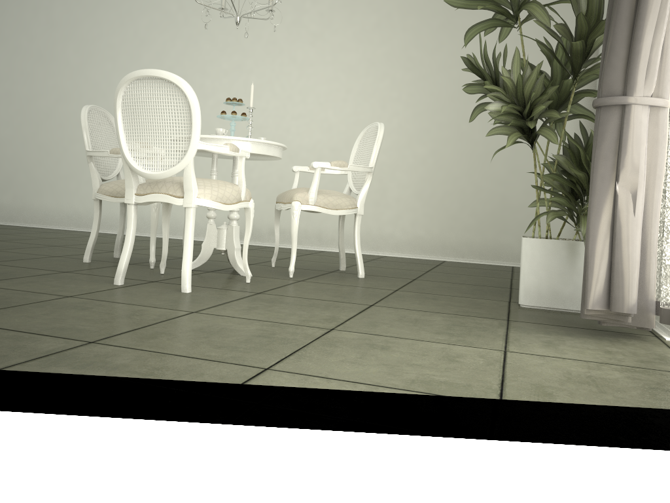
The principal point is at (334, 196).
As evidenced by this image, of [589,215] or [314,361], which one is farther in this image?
[589,215]

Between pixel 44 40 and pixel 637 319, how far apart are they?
23.6ft

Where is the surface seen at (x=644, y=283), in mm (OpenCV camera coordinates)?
(1203, 335, 2244)

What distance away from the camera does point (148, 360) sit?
1.60m

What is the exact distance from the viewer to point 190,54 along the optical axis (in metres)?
6.49

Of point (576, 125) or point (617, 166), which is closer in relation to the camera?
point (617, 166)

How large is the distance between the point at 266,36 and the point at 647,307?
492cm

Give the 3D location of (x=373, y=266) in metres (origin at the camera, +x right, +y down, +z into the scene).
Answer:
(0.31, 0.55, 4.57)

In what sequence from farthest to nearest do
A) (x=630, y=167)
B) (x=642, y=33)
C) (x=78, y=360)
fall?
(x=630, y=167) → (x=642, y=33) → (x=78, y=360)

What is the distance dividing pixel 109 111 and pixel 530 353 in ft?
19.9

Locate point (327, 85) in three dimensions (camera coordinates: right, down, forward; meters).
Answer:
(-0.08, -1.15, 5.98)

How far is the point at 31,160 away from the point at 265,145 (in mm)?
4914

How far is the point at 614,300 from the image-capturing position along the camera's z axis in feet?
7.18

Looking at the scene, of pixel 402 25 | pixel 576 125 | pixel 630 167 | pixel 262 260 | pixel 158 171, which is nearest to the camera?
pixel 630 167

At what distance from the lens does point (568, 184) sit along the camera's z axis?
9.35 ft

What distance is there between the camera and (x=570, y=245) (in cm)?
288

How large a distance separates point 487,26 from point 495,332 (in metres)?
1.63

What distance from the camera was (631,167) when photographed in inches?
86.8

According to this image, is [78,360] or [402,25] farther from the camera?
[402,25]

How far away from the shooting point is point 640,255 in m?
2.20

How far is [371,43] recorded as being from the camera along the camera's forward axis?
5857mm

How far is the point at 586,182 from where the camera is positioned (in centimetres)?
280

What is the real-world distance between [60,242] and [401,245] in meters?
3.16
